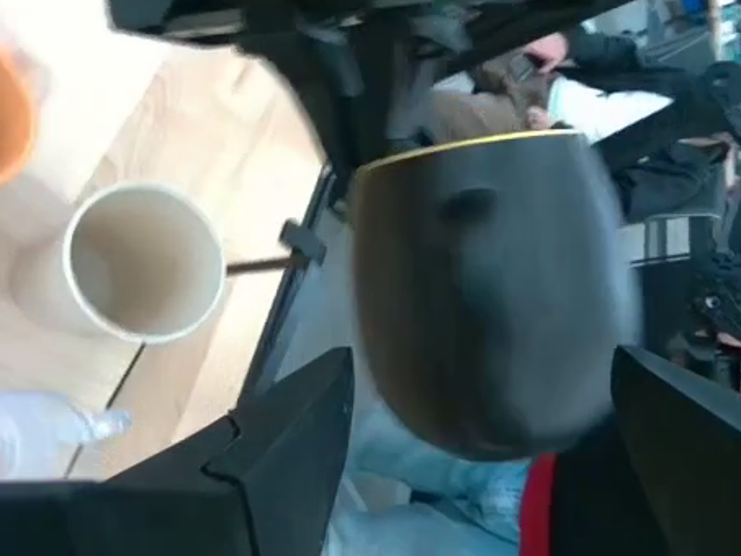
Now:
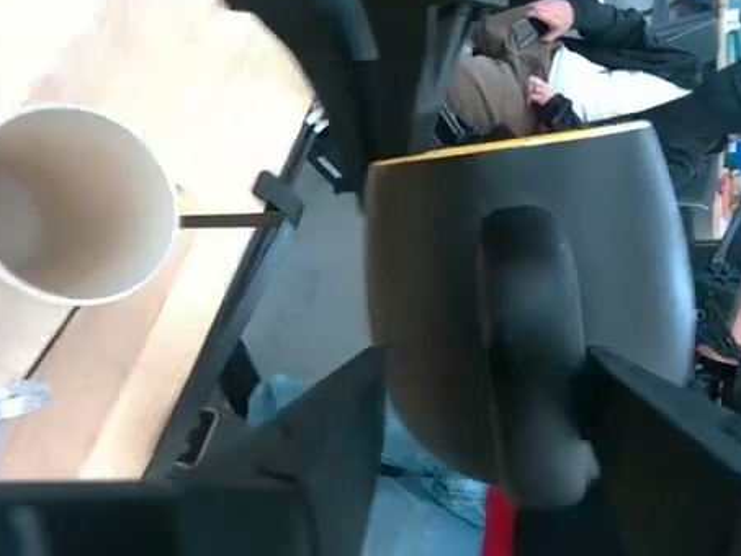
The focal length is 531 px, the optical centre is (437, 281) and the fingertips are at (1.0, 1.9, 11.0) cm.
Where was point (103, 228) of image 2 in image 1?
[165, 279]
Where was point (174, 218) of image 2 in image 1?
[222, 265]
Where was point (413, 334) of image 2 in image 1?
[392, 325]
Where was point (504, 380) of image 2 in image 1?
[470, 346]
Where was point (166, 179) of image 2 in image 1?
[213, 233]
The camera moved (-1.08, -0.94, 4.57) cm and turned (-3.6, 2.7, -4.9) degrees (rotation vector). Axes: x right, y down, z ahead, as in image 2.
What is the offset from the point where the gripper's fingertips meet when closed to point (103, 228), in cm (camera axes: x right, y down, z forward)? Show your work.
Same point in image 1: (165, 279)
Lens distortion: small
Corrected for the turn = (165, 279) rotated by (3.6, -2.7, 4.9) degrees = (134, 220)
Disparity in x = 134 - 103 = 31 px
Pixels from centre = 134 - 437 = -303 px
Depth = (focal length * move right - pixels from centre * move ahead) / disparity = (531 * (-1.08) - (-303) * 4.57) / 31 = (-573.48 - (-1384.71)) / 31 = 811.23 / 31 = 26.2 cm
Right of the camera: about -16.6 cm
Down from the camera: about -2.7 cm
From the fingertips = (right, down, depth) - fingertips = (-16.6, -2.7, 26.2) - (1.0, 1.9, 11.0) = (-17.6, -4.6, 15.2) cm
Is that point where the fingertips would close? no
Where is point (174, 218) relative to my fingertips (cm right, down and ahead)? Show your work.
Same point in image 1: (222, 265)
Lens distortion: small
Corrected for the turn = (222, 265) rotated by (3.6, -2.7, 4.9) degrees = (195, 211)
Disparity in x = 195 - 174 = 21 px
Pixels from centre = 195 - 437 = -242 px
Depth = (focal length * move right - pixels from centre * move ahead) / disparity = (531 * (-1.08) - (-242) * 4.57) / 21 = (-573.48 - (-1105.94)) / 21 = 532.46 / 21 = 25.4 cm
Right of the camera = (x - centre x) * depth / focal length = (174 - 437) * 25.4 / 531 = -12.6 cm
Down from the camera = (y - centre y) * depth / focal length = (218 - 281) * 25.4 / 531 = -3.0 cm
From the fingertips = (right, down, depth) - fingertips = (-12.6, -3.0, 25.4) - (1.0, 1.9, 11.0) = (-13.6, -4.9, 14.4) cm
Is that point where the fingertips would close? no
